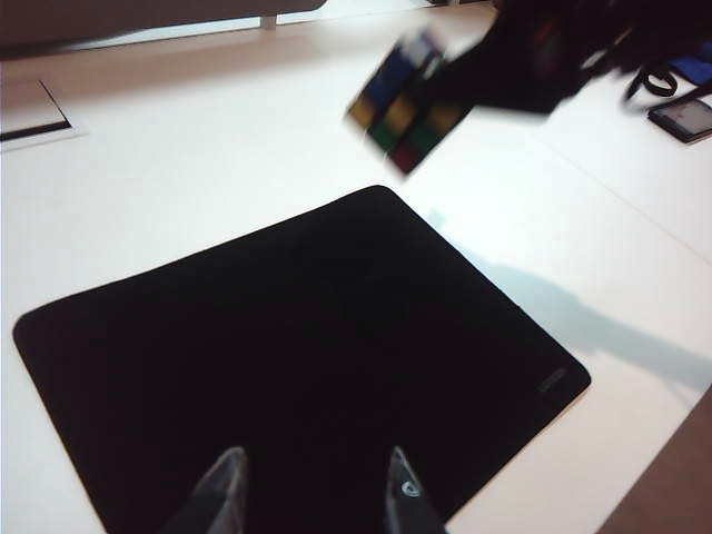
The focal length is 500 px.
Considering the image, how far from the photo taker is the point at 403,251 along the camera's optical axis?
1.618ft

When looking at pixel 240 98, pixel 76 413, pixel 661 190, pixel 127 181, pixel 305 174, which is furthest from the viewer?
pixel 661 190

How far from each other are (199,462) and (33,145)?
0.36 metres

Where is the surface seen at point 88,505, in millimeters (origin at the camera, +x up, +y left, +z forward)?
(-141, 164, 301)

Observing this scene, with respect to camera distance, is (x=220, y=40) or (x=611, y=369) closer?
(x=611, y=369)

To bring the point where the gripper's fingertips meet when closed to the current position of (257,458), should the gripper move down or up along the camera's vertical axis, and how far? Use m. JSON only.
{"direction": "down", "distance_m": 0.088}

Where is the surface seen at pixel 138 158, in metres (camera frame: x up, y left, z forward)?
(0.109, 0.226, 0.504)

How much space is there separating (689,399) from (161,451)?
1.427ft

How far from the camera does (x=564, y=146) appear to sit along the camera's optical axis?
2.299ft

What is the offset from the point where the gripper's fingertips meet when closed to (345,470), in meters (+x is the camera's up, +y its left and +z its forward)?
(-0.099, 0.004, 0.248)

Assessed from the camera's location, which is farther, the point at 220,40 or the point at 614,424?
the point at 220,40

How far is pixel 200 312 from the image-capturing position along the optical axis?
15.78 inches

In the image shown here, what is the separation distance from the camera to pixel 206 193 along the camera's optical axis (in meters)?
0.49

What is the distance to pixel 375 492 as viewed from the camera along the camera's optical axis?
33.7 cm

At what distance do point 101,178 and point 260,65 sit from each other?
0.29 metres

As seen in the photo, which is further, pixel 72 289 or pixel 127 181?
pixel 127 181

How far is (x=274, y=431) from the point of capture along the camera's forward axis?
1.147 ft

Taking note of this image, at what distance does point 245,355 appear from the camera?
0.38m

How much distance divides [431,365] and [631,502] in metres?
0.17

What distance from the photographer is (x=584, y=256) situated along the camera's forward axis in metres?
0.55

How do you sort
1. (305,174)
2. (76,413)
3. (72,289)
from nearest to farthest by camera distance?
1. (76,413)
2. (72,289)
3. (305,174)

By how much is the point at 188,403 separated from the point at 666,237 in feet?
1.84

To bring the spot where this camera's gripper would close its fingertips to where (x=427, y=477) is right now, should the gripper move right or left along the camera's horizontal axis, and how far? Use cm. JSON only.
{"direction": "right", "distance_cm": 5.2}

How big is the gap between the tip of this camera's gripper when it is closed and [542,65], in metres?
0.23

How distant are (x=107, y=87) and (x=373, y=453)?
49.3cm

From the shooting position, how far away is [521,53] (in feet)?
0.82

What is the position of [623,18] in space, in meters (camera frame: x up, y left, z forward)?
(0.123, -0.127, 0.249)
